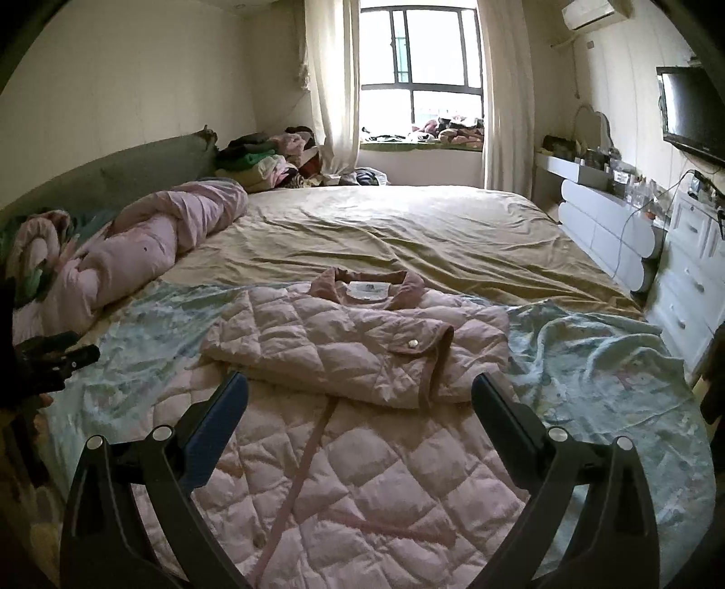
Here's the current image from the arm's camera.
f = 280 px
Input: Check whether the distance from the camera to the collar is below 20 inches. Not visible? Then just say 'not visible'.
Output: no
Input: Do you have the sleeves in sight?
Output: yes
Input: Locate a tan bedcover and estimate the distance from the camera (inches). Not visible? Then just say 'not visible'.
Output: 408,231, 35 inches
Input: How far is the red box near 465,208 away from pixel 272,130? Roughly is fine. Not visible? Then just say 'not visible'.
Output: not visible
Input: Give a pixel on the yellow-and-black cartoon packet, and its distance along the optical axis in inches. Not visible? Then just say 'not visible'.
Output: not visible
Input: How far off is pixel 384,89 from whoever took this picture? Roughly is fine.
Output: Looking through the camera, pixel 384,89 is about 101 inches away.
